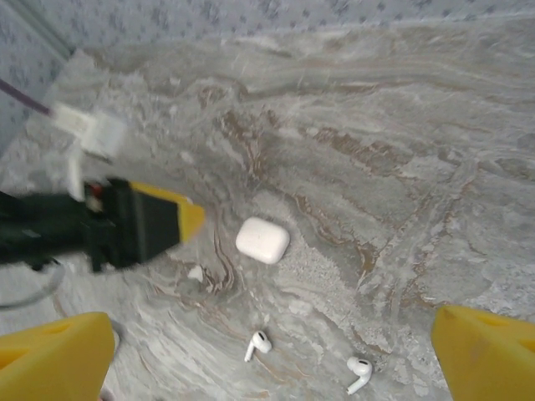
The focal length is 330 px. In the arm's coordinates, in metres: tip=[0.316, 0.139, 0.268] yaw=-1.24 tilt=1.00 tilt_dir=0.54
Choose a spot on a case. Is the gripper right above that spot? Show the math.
Case: pixel (262, 239)
Where the gripper would land: (353, 368)
Gap right in the image ≈ -0.079 m
Gap up in the image ≈ 0.131 m
Image right, in the arm's axes = (cos(yaw), sin(yaw)) = (cos(-1.24), sin(-1.24)) = (0.325, -0.946)
Image up, in the arm's axes = (-sin(yaw), cos(yaw)) = (0.946, 0.325)
Move = gap right × image right + gap up × image up = -0.079 × (0.325, -0.946) + 0.131 × (0.946, 0.325) = (0.098, 0.117) m
Target = tip + move = (0.316, 0.139) + (0.098, 0.117) = (0.414, 0.256) m
Length of the move = √(0.098² + 0.117²) = 0.153 m
Lined up (within 0.02 m)? 0.153 ≥ 0.02, so no
